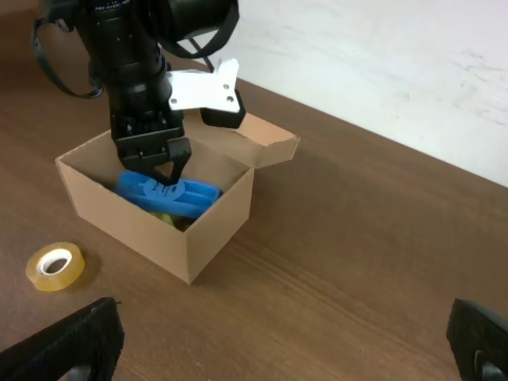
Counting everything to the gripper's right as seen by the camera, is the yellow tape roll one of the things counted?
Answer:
no
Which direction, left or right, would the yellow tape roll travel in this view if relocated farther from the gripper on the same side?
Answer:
left
